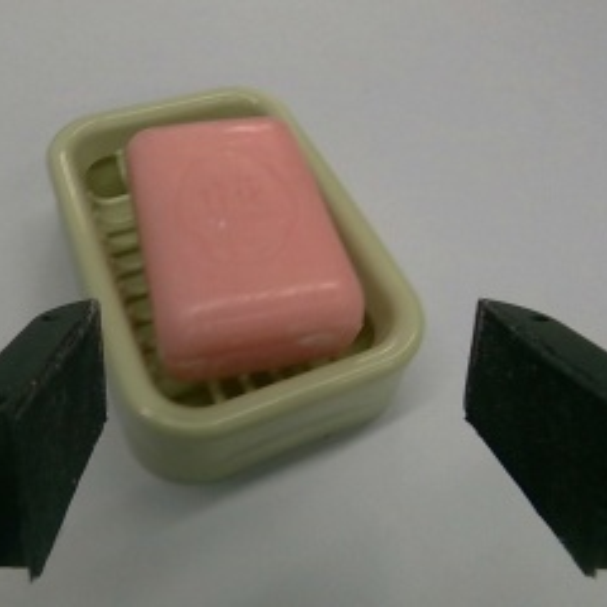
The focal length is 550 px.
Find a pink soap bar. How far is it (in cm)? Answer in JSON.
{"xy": [256, 289], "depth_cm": 13.7}
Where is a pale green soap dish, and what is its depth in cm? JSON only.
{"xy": [206, 428], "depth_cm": 12.9}
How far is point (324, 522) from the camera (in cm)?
14.7
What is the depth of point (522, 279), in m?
0.196
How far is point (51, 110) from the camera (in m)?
0.237
